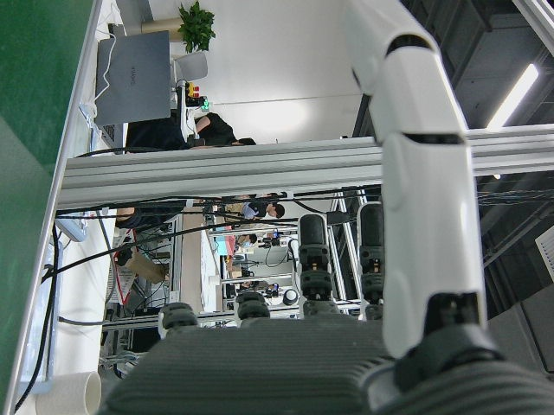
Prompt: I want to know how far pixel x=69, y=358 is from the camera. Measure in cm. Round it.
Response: 87 centimeters

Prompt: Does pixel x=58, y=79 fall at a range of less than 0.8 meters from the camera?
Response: yes

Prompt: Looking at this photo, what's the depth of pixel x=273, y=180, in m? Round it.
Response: 0.49 meters

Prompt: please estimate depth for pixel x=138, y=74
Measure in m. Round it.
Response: 1.17 meters

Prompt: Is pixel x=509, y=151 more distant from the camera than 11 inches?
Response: yes

